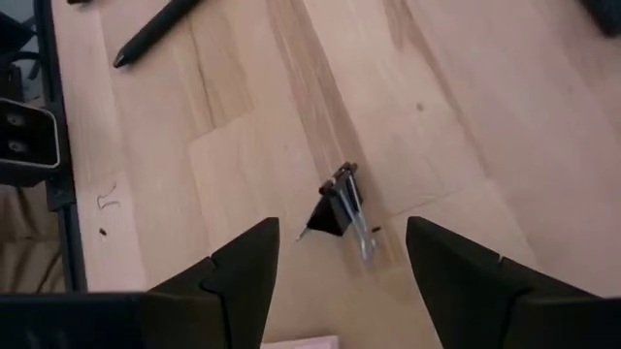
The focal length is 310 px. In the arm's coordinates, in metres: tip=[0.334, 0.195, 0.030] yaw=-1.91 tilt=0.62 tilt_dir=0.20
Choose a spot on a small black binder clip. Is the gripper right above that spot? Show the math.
Small black binder clip: at (337, 212)
Where the gripper would land: (363, 228)
Offset right in the image ≈ -0.010 m
Offset up in the image ≈ 0.007 m
Image right, in the arm's axes = (cos(yaw), sin(yaw)) = (cos(-1.91), sin(-1.91)) = (-0.333, -0.943)
Image up, in the arm's axes = (-sin(yaw), cos(yaw)) = (0.943, -0.333)
Move = offset right × image right + offset up × image up = -0.010 × (-0.333, -0.943) + 0.007 × (0.943, -0.333) = (0.010, 0.007) m
Target = tip + move = (0.334, 0.195) + (0.010, 0.007) = (0.344, 0.202) m
Length of the move = √(0.010² + 0.007²) = 0.012 m
Lined up (within 0.02 m)? 0.012 < 0.02, so yes
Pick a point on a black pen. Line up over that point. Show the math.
Black pen: at (169, 15)
Where the gripper would land: (363, 228)
Offset right in the image ≈ -0.117 m
Offset up in the image ≈ 0.131 m
Image right, in the arm's axes = (cos(yaw), sin(yaw)) = (cos(-1.91), sin(-1.91)) = (-0.333, -0.943)
Image up, in the arm's axes = (-sin(yaw), cos(yaw)) = (0.943, -0.333)
Move = offset right × image right + offset up × image up = -0.117 × (-0.333, -0.943) + 0.131 × (0.943, -0.333) = (0.162, 0.067) m
Target = tip + move = (0.334, 0.195) + (0.162, 0.067) = (0.496, 0.262) m
Length of the move = √(0.162² + 0.067²) = 0.175 m
Lined up before moving (within 0.02 m)? 0.175 ≥ 0.02, so no
